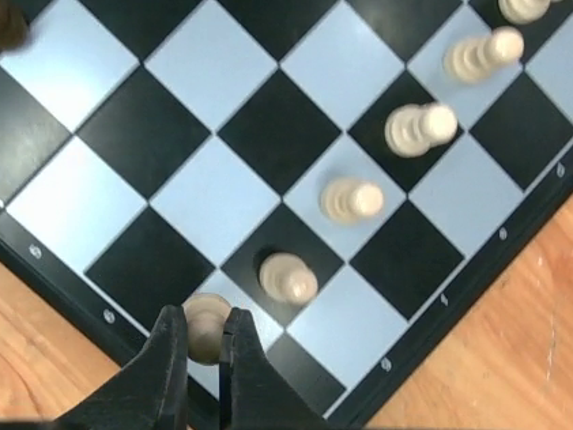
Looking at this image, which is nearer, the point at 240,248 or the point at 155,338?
the point at 155,338

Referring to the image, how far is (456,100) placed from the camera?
21.3 centimetres

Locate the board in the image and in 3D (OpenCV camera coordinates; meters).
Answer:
[215,192], at (-0.024, -0.007, 0.194)

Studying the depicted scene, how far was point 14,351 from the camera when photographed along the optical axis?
0.20 m

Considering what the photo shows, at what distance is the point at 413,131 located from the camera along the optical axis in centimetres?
19.3

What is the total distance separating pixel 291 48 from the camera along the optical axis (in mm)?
200

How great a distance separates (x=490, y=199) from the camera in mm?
216

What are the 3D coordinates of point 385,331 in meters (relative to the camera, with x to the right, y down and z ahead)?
(0.035, 0.041, 0.208)

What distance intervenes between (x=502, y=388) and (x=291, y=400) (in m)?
0.18

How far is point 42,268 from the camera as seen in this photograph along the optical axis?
0.599 feet

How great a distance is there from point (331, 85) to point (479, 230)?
2.92 inches

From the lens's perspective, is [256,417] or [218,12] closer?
[256,417]

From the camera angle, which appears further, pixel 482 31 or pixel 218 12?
pixel 482 31

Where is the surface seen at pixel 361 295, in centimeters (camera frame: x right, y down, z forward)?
(2.6, 2.8, 20.6)

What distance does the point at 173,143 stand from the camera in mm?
191

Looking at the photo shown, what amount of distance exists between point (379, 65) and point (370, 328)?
3.57 inches

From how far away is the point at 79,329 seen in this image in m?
0.19

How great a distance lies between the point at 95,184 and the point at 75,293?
1.42 inches
